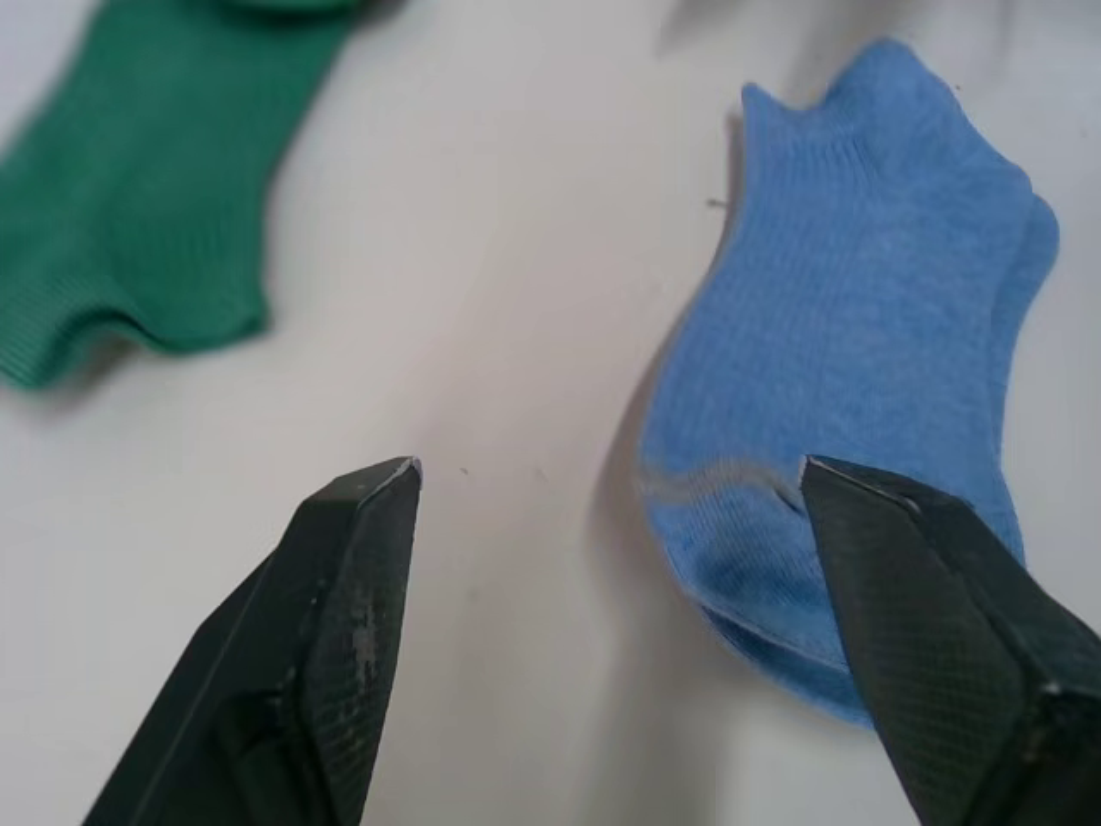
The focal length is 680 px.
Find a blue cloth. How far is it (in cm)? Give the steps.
Location: (854, 319)
Edges: (683, 324), (999, 419)
Size in pixels = √((999 - 683)² + (419 - 324)²) = 330 px
Physical size ≈ 8.6 cm
Depth = focal length × physical size / size in pixels = 680 × 8.6 / 330 = 17.7 cm
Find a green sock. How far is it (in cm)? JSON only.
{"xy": [135, 181], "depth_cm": 19.7}
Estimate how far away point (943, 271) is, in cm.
20.1
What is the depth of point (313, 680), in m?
0.06
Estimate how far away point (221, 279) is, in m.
0.18
